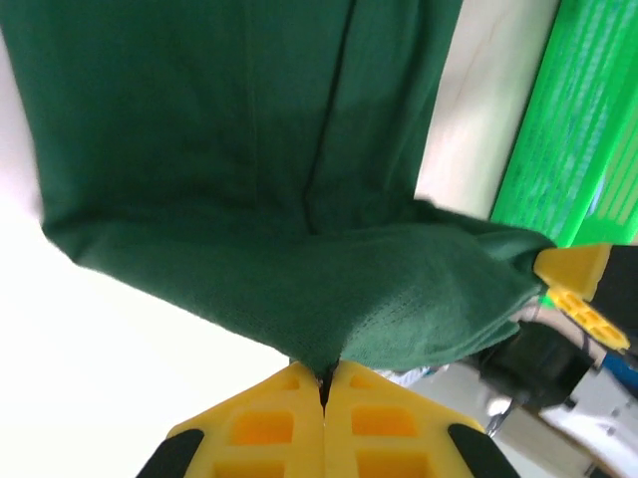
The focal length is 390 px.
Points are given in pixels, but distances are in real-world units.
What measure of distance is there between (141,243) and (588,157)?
380mm

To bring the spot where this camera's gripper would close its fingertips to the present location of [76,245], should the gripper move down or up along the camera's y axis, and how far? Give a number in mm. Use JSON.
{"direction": "up", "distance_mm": 32}

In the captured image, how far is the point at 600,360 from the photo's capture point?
1.274ft

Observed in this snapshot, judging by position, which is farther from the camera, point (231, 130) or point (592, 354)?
point (592, 354)

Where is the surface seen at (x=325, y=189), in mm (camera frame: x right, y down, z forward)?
(4, -33, 269)

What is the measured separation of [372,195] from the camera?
29.2cm

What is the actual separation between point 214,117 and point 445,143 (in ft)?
0.720

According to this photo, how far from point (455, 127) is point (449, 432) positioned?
12.90 inches

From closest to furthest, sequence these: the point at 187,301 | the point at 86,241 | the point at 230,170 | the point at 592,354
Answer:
the point at 187,301, the point at 86,241, the point at 230,170, the point at 592,354

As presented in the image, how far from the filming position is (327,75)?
23.5cm

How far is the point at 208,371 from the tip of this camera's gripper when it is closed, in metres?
0.217

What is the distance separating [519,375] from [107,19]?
43.6cm

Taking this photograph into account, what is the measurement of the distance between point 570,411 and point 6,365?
1.458ft

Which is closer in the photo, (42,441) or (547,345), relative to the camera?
(42,441)

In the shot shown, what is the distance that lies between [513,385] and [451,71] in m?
0.311

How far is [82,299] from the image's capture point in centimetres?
20.6

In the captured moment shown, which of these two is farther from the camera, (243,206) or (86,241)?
(243,206)

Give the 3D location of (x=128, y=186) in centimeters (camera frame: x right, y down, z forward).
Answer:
(-9.3, -2.5, 18.8)

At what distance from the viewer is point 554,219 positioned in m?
0.390

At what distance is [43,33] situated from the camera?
0.146 metres

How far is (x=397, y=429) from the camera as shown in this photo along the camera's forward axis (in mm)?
72

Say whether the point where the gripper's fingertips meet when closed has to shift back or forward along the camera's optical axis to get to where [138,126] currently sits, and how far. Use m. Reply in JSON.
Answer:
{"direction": "forward", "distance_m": 0.088}

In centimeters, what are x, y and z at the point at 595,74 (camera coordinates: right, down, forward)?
(24.2, -14.4, 34.0)

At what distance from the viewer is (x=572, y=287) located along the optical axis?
0.714 ft

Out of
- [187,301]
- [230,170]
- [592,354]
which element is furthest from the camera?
[592,354]

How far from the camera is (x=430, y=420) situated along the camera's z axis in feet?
0.211

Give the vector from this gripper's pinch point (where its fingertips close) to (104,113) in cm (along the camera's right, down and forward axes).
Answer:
(-9.6, -9.0, 7.6)
